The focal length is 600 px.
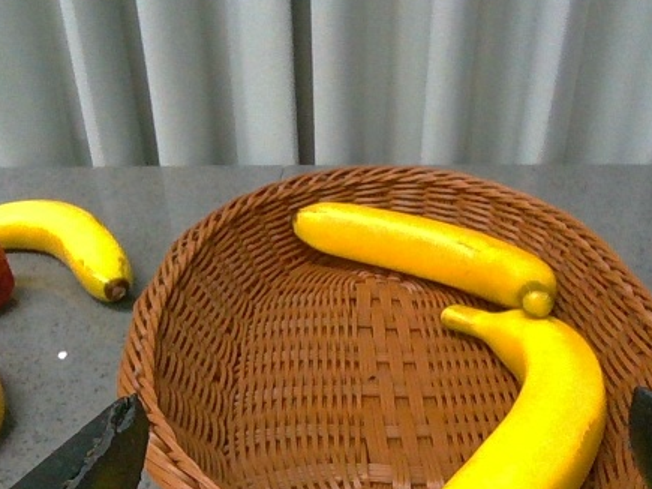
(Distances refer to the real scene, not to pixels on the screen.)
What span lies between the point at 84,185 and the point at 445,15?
0.402 meters

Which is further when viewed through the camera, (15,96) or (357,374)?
(15,96)

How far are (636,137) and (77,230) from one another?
0.584m

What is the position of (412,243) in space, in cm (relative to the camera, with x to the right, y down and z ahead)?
(5.7, 0.0, 39.2)

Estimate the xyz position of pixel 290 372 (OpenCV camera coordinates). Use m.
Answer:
(-0.020, 0.071, 0.328)

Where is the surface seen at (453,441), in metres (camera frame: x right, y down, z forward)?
(0.061, 0.095, 0.283)

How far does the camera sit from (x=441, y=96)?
64.0 centimetres

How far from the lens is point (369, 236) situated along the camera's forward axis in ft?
1.309

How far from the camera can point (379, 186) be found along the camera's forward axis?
1.447 feet

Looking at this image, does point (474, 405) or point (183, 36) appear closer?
point (474, 405)

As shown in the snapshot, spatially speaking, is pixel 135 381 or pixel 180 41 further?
pixel 180 41

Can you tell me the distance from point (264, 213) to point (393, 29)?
310mm

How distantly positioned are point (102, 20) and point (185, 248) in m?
0.374

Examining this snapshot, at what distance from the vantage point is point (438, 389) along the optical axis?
31.6 centimetres

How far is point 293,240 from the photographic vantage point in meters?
0.426

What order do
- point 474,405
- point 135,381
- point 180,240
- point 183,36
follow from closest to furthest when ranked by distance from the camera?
point 135,381
point 474,405
point 180,240
point 183,36

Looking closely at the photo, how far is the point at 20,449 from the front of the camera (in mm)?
294

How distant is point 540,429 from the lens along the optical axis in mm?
240

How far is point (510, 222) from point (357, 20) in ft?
1.003

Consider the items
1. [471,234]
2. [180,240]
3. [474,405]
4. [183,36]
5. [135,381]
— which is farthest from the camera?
[183,36]

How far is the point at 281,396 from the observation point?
311mm

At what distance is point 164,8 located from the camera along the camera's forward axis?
591 mm

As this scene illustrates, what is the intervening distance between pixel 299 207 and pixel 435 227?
0.320ft
